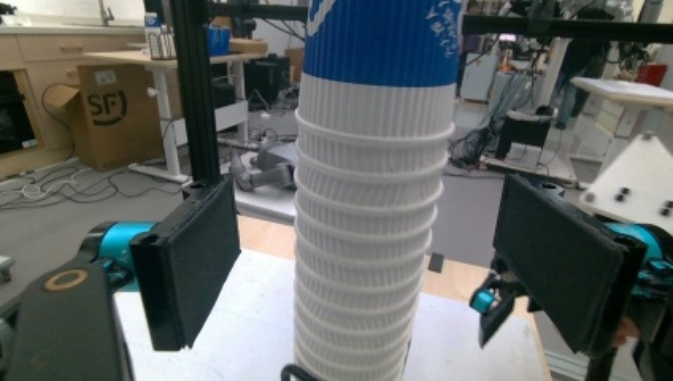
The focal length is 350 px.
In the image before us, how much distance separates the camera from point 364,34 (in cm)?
12.7

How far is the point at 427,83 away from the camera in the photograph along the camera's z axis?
0.444 ft

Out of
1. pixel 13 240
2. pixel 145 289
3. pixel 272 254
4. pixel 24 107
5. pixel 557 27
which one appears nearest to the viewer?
pixel 145 289

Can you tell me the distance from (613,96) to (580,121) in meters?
0.95

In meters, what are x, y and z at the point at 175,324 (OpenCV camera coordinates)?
(-0.032, 0.027, 0.069)

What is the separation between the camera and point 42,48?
2.10 meters

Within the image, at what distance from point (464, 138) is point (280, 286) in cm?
281.6

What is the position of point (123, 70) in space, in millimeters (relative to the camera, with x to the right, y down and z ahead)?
(-1339, -749, 2142)

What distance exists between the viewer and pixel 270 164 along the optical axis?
2.02 metres

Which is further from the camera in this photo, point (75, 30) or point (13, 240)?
point (75, 30)

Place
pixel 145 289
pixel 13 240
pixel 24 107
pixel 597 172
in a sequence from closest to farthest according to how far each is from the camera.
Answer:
pixel 145 289 → pixel 13 240 → pixel 24 107 → pixel 597 172

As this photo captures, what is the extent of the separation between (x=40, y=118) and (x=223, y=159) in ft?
3.68

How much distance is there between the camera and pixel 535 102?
2.59 m

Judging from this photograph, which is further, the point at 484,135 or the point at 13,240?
the point at 484,135

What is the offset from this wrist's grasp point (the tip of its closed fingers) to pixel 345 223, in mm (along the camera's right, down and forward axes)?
(-6, 8, 45)

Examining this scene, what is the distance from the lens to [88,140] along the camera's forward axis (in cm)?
216.3

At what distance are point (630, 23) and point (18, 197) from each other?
265.0 cm

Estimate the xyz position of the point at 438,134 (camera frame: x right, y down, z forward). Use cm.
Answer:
(4.4, -2.4, 14.9)

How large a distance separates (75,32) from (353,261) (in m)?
2.91

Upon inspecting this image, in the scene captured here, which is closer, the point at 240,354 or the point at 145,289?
the point at 145,289

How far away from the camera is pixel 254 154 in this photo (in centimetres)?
249.8

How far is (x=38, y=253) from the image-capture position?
1468 millimetres

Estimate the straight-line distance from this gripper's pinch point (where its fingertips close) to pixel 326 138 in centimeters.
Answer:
4.6

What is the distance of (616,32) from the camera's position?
29.44 inches

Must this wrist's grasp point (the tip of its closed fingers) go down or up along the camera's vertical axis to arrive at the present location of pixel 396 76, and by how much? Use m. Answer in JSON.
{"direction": "up", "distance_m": 0.051}

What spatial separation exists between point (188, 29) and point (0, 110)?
1.73 metres

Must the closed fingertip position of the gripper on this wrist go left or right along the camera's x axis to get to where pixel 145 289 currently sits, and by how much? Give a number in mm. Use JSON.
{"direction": "left", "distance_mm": 47}
